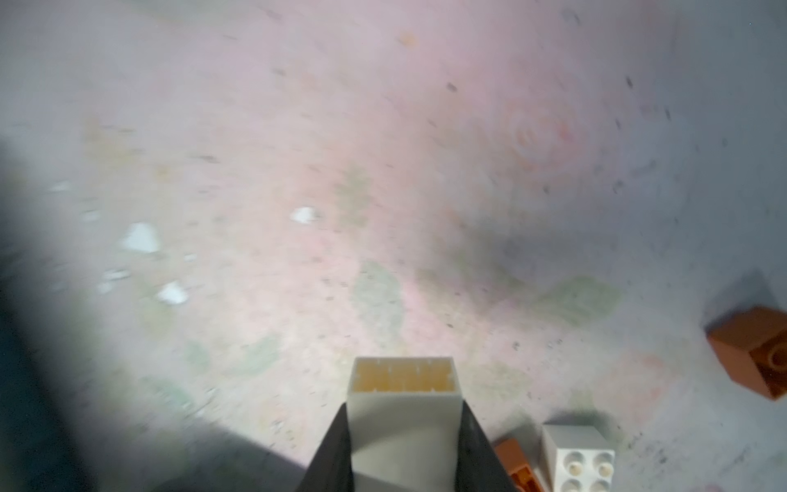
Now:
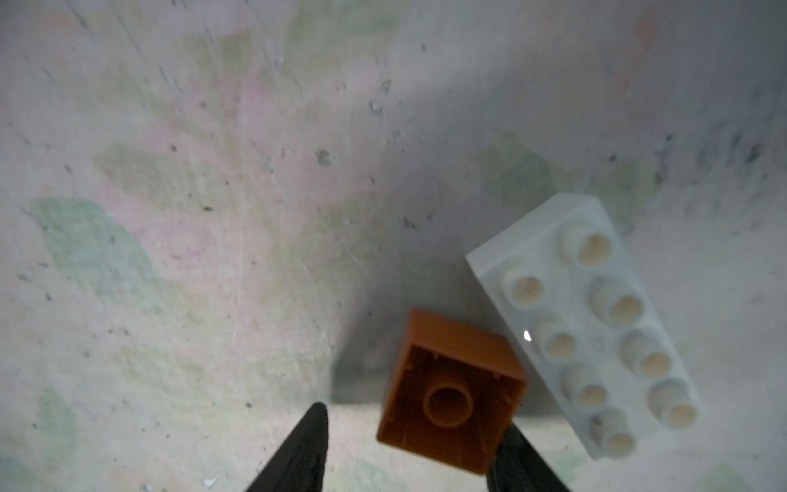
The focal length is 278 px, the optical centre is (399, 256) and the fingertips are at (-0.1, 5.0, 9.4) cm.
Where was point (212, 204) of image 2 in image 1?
[453, 325]
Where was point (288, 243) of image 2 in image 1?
[473, 365]
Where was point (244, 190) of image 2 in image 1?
[473, 331]
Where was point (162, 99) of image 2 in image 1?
[470, 275]
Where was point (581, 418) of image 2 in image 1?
out of view
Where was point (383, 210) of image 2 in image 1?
[523, 382]
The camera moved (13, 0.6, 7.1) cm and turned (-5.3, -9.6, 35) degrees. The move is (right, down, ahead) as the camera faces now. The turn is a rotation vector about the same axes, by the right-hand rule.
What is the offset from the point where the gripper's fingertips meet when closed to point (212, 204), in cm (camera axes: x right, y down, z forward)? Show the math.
Same point in image 1: (453, 325)
Lens distortion: small
Corrected for the turn = (453, 325) rotated by (5.3, 9.6, -35) degrees = (524, 244)
Shift in x = 524 - 212 = 312 px
Pixels from centre = 524 - 399 = 125 px
Depth = (focal length * move right - pixels from centre * move ahead) / shift = (278 * 13 - 125 * 7.1) / 312 = (3614 - 887.5) / 312 = 2726.5 / 312 = 8.7 cm
Right of the camera = (x - centre x) * depth / focal length = (212 - 399) * 8.7 / 278 = -5.9 cm
Down from the camera = (y - centre y) * depth / focal length = (204 - 256) * 8.7 / 278 = -1.6 cm
From the fingertips = (right, down, depth) - fingertips = (-5.9, -1.6, 8.7) - (-0.1, 5.0, 9.4) = (-5.8, -6.6, -0.7) cm
Would closing now pinch that exact spot? no
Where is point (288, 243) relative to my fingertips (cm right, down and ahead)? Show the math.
Same point in image 1: (473, 365)
Lens distortion: small
Corrected for the turn = (473, 365) rotated by (5.3, 9.6, -35) degrees = (566, 266)
Shift in x = 566 - 288 = 278 px
Pixels from centre = 566 - 399 = 167 px
Depth = (focal length * move right - pixels from centre * move ahead) / shift = (278 * 13 - 167 * 7.1) / 278 = (3614 - 1185.7) / 278 = 2428.3 / 278 = 8.7 cm
Right of the camera = (x - centre x) * depth / focal length = (288 - 399) * 8.7 / 278 = -3.5 cm
Down from the camera = (y - centre y) * depth / focal length = (243 - 256) * 8.7 / 278 = -0.4 cm
From the fingertips = (right, down, depth) - fingertips = (-3.5, -0.4, 8.7) - (-0.1, 5.0, 9.4) = (-3.4, -5.4, -0.7) cm
Would closing now pinch that exact spot? no
